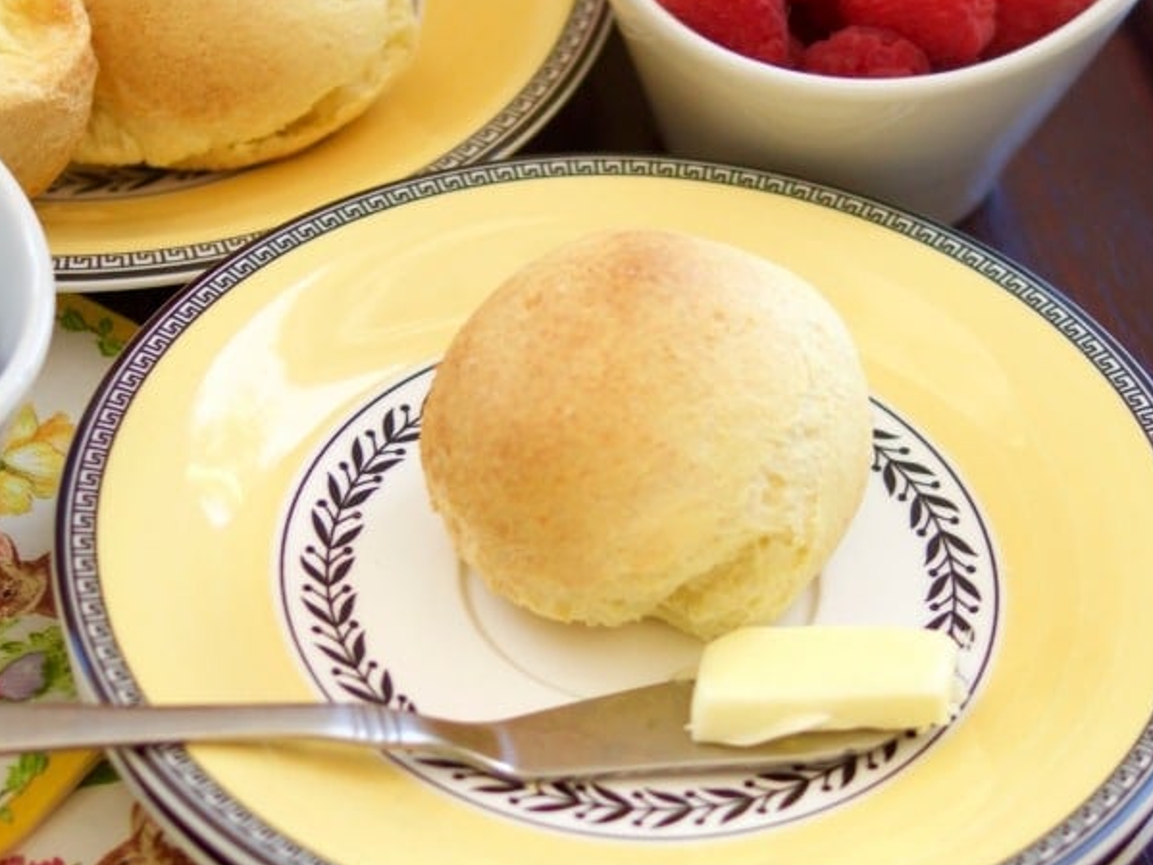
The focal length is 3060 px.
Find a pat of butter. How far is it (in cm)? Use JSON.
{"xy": [820, 682], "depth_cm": 41.4}
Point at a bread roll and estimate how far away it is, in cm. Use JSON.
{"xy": [647, 432], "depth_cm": 42.0}
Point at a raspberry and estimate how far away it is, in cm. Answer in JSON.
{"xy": [926, 0], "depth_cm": 49.2}
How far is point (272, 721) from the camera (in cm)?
40.0
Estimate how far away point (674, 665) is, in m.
0.433
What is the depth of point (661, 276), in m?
0.435
